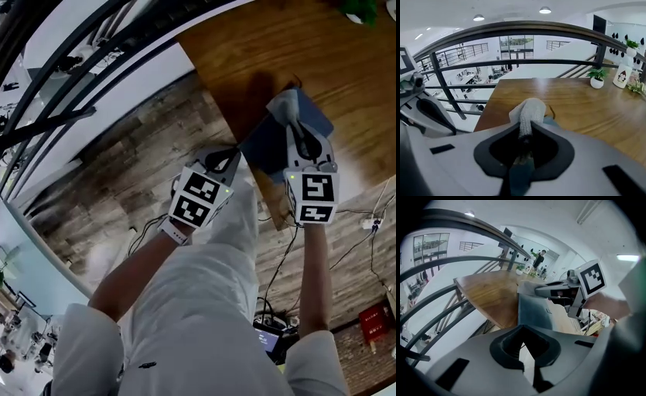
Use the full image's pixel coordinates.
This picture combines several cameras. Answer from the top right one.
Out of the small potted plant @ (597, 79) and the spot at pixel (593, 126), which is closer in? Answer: spot at pixel (593, 126)
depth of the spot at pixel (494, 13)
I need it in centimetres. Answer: 281.2
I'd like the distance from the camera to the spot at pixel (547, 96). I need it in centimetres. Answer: 26.7
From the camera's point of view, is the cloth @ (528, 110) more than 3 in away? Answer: Yes
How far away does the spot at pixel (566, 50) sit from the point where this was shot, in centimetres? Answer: 166.3
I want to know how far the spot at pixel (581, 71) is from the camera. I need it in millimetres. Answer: 1983
